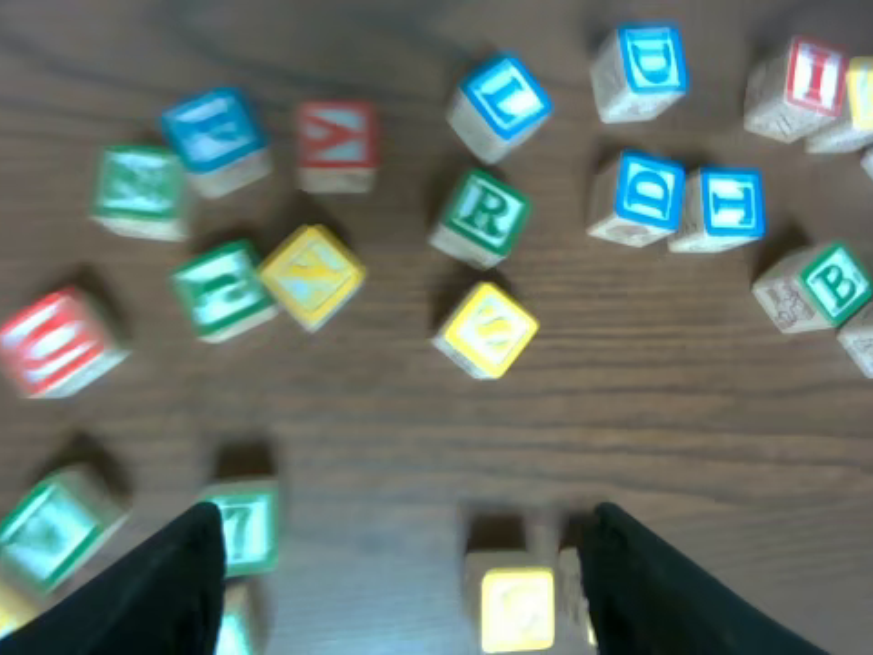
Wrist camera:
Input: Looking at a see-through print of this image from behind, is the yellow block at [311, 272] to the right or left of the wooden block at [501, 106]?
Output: right
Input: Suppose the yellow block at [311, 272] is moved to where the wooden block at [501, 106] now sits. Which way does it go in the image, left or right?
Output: right
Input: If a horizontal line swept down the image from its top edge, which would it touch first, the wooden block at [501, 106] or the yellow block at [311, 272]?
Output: the wooden block
